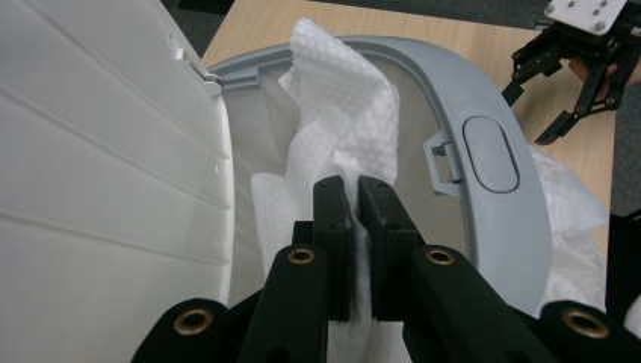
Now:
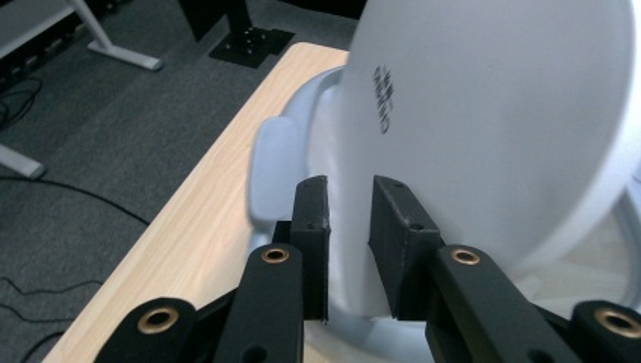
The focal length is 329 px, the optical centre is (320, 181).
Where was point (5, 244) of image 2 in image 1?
hidden
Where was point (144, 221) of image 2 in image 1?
hidden
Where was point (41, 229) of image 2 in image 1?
hidden
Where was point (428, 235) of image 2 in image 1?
on the gripper
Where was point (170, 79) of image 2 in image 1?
hidden
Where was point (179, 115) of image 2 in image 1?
hidden
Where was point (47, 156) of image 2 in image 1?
hidden
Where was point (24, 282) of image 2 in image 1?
hidden
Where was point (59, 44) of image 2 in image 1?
hidden
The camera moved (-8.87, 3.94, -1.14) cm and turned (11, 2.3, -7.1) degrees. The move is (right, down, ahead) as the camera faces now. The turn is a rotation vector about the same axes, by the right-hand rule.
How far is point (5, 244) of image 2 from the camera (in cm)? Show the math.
Match in image 1: hidden, so can't triangulate
Estimated depth ~ 119.2 cm
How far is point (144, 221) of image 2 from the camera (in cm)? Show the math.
Match in image 1: hidden, so can't triangulate
Estimated depth ~ 121.0 cm
